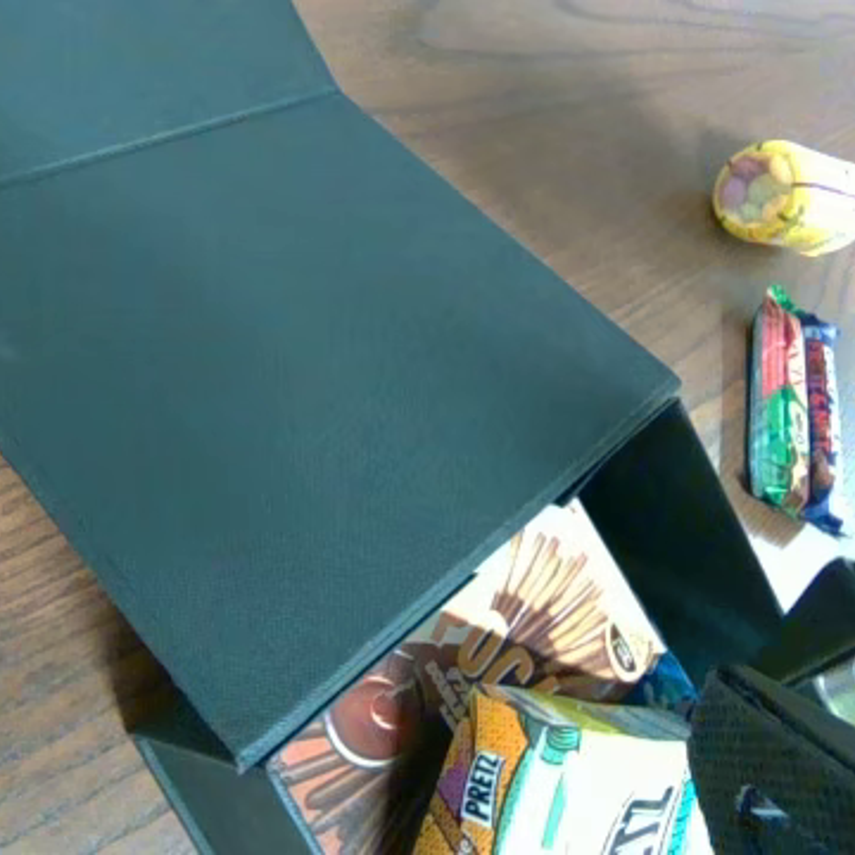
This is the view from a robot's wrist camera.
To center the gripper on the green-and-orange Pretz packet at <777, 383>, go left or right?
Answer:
Right
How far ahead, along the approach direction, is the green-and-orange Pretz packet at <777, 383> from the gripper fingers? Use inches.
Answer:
13.1 in
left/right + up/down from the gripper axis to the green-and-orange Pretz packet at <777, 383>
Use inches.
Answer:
9.9 in right, 3.8 in down
